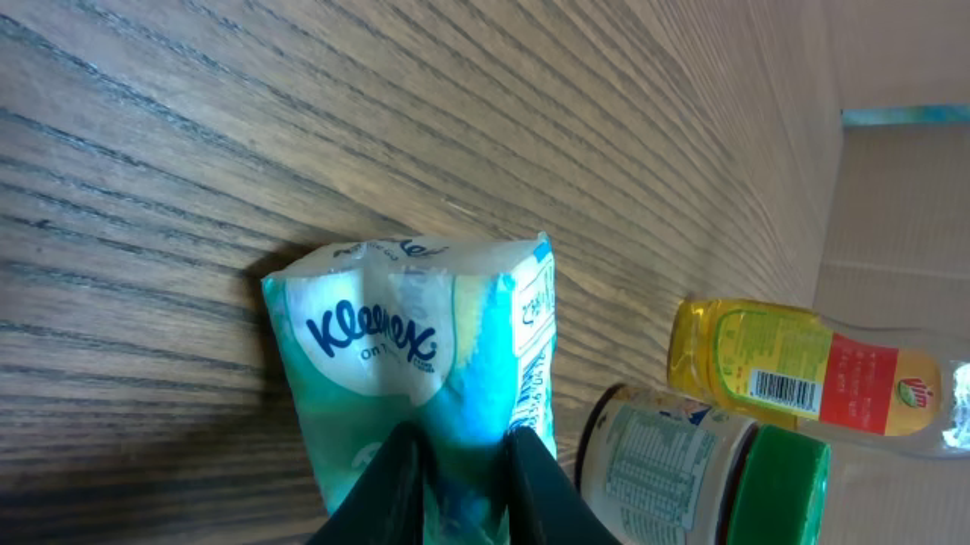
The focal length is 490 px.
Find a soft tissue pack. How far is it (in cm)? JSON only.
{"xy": [413, 317], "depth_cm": 8.1}
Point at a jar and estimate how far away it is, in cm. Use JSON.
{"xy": [694, 477], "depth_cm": 18.5}
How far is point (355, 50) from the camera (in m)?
0.11
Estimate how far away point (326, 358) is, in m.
0.09
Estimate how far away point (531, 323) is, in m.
0.09
